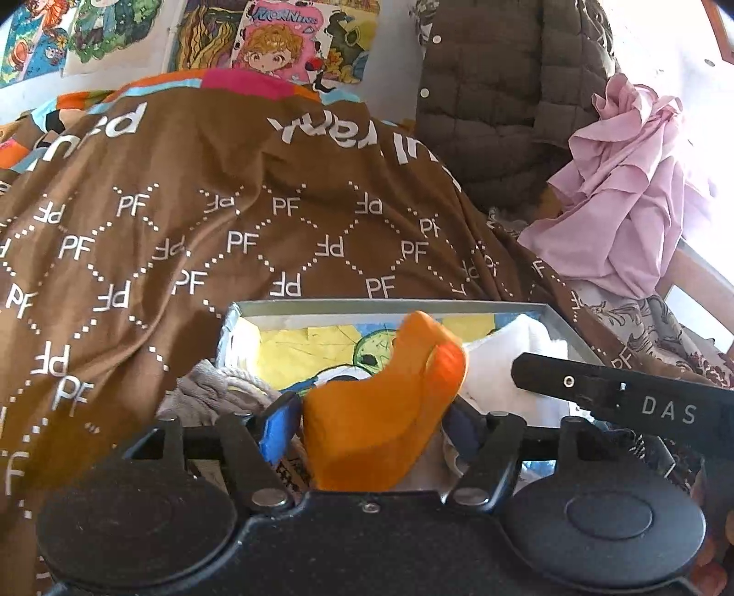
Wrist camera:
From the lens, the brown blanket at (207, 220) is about 29.9 cm away.
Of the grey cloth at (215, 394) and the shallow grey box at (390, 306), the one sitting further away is the shallow grey box.
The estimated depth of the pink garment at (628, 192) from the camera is 36.5 cm.
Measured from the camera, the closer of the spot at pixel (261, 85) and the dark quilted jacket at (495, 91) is the spot at pixel (261, 85).
